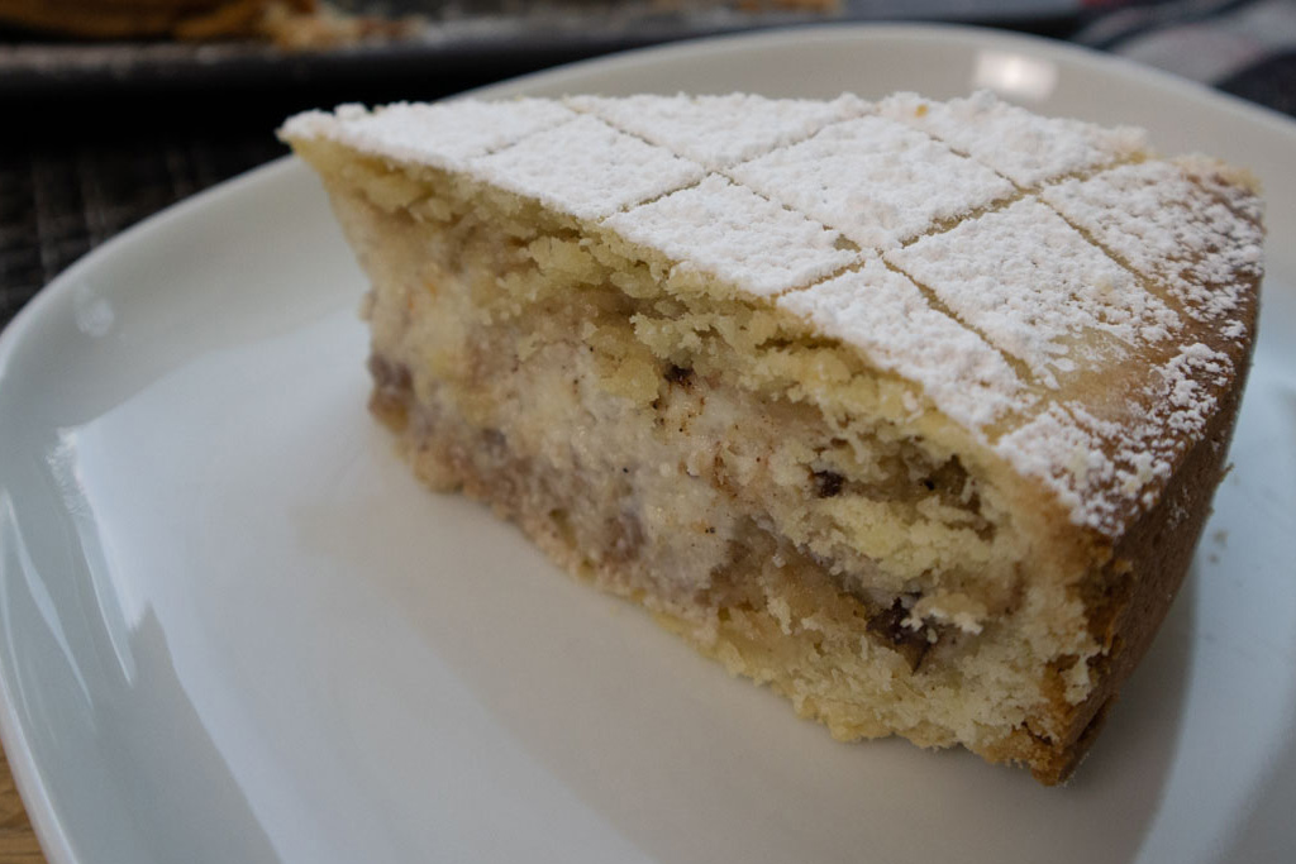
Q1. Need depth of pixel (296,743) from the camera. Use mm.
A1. 222 millimeters

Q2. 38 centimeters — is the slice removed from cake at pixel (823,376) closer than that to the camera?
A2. yes

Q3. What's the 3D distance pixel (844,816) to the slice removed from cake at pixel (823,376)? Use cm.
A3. 5 centimeters

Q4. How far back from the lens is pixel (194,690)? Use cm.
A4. 22 centimeters

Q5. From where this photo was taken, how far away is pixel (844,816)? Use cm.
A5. 22 centimeters

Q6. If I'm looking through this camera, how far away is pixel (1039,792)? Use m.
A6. 0.22 meters

